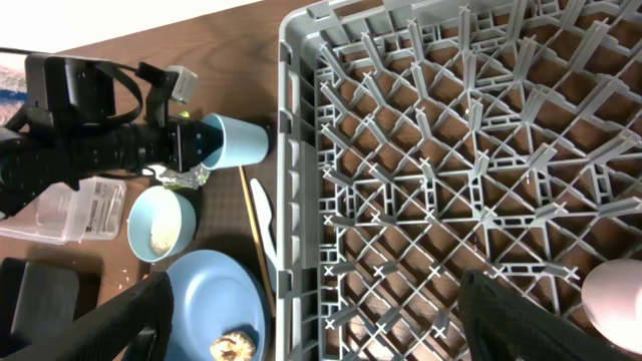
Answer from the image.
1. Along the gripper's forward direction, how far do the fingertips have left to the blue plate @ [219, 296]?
30.0 centimeters more.
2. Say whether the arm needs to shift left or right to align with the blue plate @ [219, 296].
Left, that's it.
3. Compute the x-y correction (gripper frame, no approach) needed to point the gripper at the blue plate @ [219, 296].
You'd move 15.1 centimeters to the left and 29.5 centimeters down.
